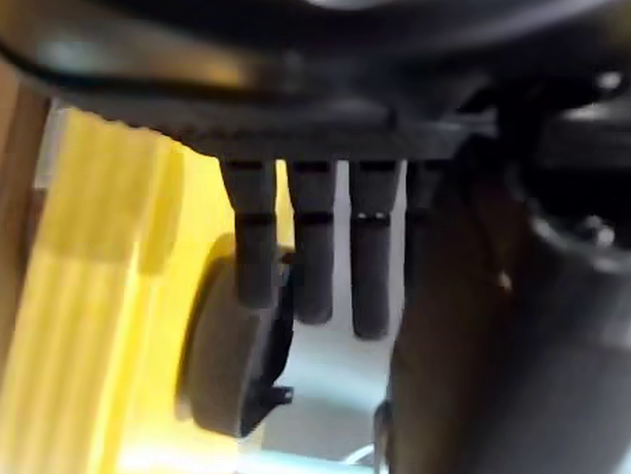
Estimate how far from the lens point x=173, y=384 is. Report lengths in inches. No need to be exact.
The depth is 10 inches.
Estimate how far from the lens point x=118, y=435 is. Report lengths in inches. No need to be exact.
The depth is 8 inches.
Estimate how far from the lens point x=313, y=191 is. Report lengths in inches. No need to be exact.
The depth is 5 inches.
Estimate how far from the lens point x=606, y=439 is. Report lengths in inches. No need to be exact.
The depth is 2 inches.
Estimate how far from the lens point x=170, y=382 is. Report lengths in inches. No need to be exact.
The depth is 10 inches.
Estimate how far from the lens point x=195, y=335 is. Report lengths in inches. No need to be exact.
The depth is 10 inches.
